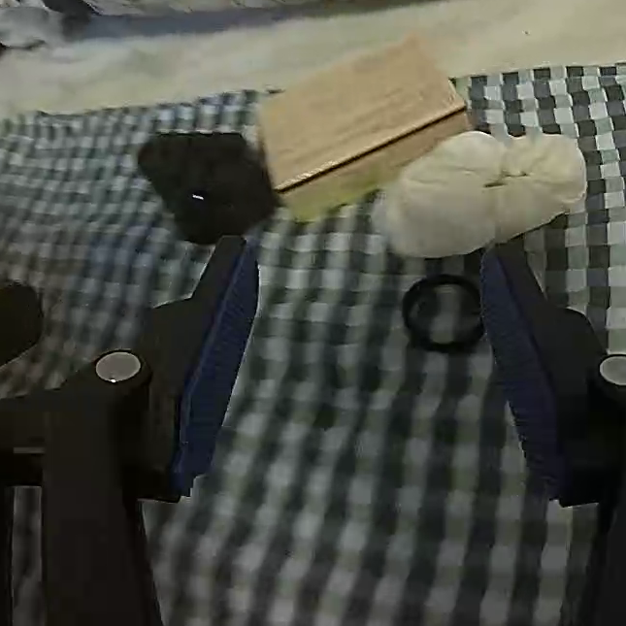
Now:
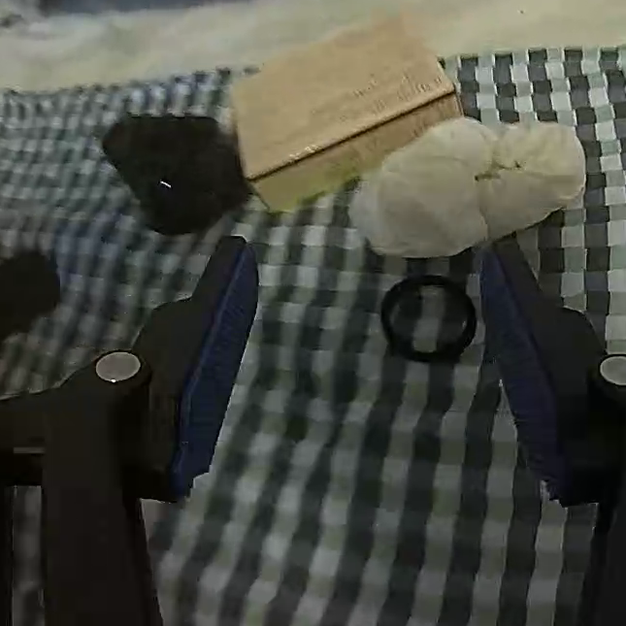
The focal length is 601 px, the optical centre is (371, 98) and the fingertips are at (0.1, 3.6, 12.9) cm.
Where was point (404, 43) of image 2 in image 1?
[418, 64]
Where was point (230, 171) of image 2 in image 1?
[258, 184]
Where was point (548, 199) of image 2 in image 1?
[553, 203]
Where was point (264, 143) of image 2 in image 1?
[290, 158]
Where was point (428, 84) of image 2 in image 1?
[441, 102]
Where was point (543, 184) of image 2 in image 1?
[547, 191]
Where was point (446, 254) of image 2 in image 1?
[461, 254]
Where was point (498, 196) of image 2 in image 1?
[506, 202]
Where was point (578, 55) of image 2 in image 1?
[580, 72]
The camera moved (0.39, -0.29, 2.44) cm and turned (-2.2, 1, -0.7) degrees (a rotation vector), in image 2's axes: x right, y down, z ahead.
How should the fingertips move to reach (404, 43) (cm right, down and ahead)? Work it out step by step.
Match in image 1: (418, 64)
Lens distortion: small
With the camera's turn undone = (418, 64) rotated by (2.2, -1, 0.7) degrees = (408, 41)
Disparity in x = 408 − 404 = 4 px, too small to triangulate
Estimated depth ≈ 29.5 cm
Right of the camera = (x − centre x) × depth / focal length = (404 − 371) × 29.5 / 601 = 1.6 cm
Down from the camera = (y − centre y) × depth / focal length = (43 − 98) × 29.5 / 601 = -2.7 cm
From the fingertips = (right, down, depth) − fingertips = (1.6, -2.7, 29.5) − (0.1, 3.6, 12.9) = (1.5, -6.3, 16.6) cm
Between the fingers? no
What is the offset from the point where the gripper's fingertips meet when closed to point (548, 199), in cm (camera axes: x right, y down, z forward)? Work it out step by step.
Match in image 1: (553, 203)
Lens distortion: too large to triangulate
Estimated depth ≈ 23.0 cm
Right of the camera ≈ 7.1 cm
Down from the camera ≈ 4.0 cm
From the fingertips = (right, down, depth) − fingertips = (7.1, 4.0, 23.0) − (0.1, 3.6, 12.9) = (7.0, 0.4, 10.1) cm
Between the fingers? no
